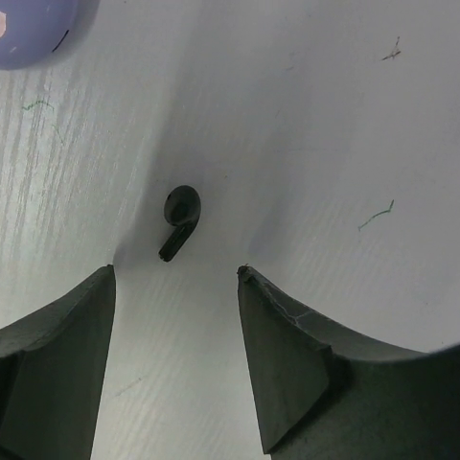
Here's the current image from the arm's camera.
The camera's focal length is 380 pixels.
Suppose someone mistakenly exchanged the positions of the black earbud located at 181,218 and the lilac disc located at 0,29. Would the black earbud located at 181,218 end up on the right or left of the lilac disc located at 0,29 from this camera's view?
left
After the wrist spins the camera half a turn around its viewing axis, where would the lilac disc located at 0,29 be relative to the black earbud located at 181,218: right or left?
right
